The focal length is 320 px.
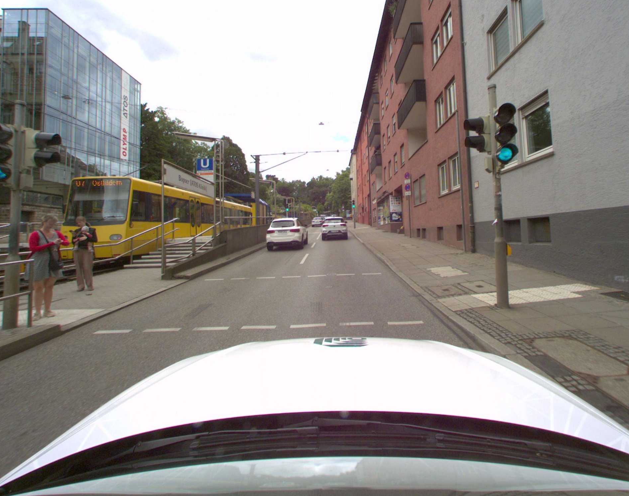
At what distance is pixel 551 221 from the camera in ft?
20.8

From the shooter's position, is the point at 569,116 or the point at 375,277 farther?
the point at 375,277

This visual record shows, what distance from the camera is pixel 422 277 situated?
768 centimetres

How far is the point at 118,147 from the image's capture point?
36778 millimetres

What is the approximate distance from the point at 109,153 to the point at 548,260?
133 feet

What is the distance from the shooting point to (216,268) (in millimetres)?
11008

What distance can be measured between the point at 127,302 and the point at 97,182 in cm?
835

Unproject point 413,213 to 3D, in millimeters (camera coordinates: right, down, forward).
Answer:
(5519, -1921, 17402)

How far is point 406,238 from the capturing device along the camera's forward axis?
17.8m

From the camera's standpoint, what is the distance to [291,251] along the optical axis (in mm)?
16093

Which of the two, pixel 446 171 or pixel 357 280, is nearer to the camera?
pixel 357 280

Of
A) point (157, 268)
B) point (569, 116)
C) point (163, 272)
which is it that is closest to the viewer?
point (569, 116)

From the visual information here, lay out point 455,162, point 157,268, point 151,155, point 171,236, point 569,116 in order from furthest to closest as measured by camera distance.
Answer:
1. point 151,155
2. point 171,236
3. point 455,162
4. point 157,268
5. point 569,116

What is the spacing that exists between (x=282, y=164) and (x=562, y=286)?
1708 centimetres

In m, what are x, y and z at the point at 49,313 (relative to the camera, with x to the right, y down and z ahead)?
(-4.31, 1.02, 5.73)

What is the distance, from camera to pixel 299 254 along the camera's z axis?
14.6 m

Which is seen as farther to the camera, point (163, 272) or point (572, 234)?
point (163, 272)

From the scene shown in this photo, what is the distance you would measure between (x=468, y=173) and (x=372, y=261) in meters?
4.23

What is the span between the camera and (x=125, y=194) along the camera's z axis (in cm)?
1276

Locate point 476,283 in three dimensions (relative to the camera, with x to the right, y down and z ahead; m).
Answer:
(3.28, 0.71, 6.43)

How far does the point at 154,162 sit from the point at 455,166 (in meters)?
43.3

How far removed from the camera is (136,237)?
514 inches

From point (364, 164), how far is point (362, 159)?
2.66 meters
